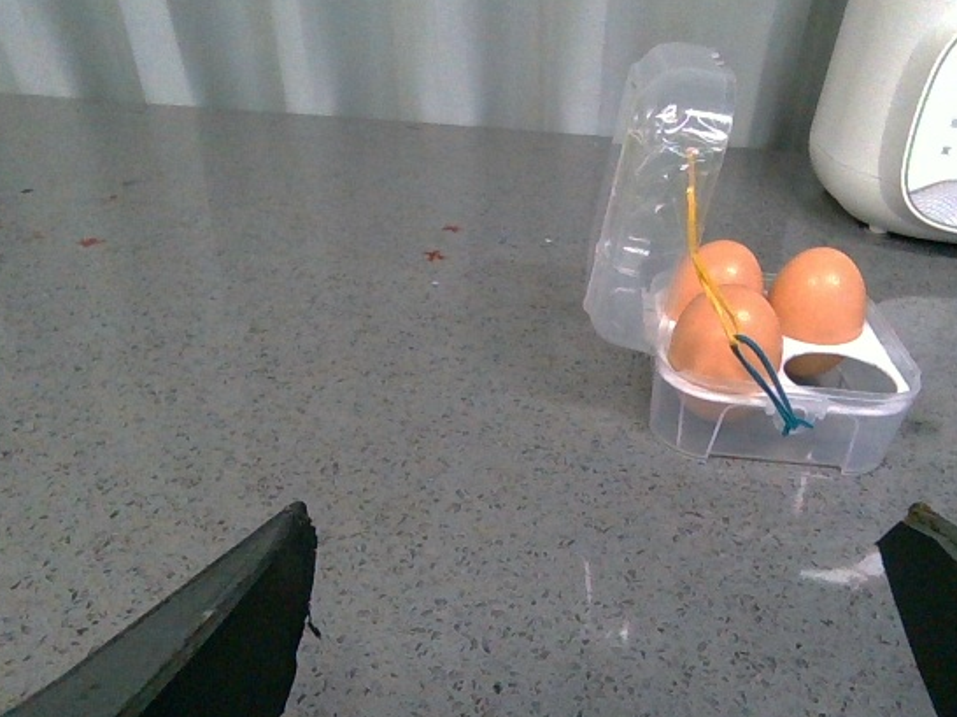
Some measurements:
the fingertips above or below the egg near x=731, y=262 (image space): Below.
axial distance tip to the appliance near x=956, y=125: 36 centimetres.
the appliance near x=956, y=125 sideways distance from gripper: Right: 25 centimetres.
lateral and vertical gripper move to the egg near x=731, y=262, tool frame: Right: 7 centimetres, then down: 3 centimetres.
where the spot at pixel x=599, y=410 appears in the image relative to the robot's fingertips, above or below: Above.
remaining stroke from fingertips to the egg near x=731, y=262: 20 centimetres.
